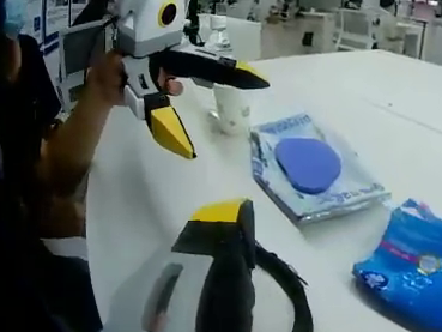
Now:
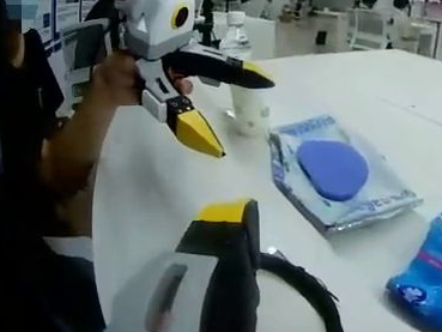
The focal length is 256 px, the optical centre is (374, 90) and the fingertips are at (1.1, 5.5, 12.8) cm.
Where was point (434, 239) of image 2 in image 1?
[394, 228]
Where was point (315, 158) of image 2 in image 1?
[292, 155]
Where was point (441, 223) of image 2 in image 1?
[401, 213]
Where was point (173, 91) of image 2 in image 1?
[152, 88]
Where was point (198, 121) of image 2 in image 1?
[171, 119]
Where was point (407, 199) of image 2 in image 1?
[376, 192]
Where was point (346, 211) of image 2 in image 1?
[317, 203]
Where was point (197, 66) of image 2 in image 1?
[189, 66]
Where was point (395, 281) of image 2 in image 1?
[359, 267]
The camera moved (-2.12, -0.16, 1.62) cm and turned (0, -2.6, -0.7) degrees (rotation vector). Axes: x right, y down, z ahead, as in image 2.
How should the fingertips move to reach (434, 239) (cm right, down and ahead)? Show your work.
In image 1: (394, 228)
Lens distortion: too large to triangulate
Depth by eye ≈ 16.2 cm
Right of the camera ≈ 4.4 cm
Down from the camera ≈ 11.0 cm
From the fingertips = (right, down, depth) − fingertips = (4.4, 11.0, 16.2) − (1.1, 5.5, 12.8) = (3.3, 5.5, 3.4) cm
Between the fingers? no
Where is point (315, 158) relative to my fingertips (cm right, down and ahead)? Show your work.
In image 1: (292, 155)
Lens distortion: too large to triangulate
Depth by eye ≈ 29.8 cm
Right of the camera ≈ -7.1 cm
Down from the camera ≈ 8.4 cm
From the fingertips = (right, down, depth) − fingertips = (-7.1, 8.4, 29.8) − (1.1, 5.5, 12.8) = (-8.2, 2.9, 17.0) cm
Between the fingers? no
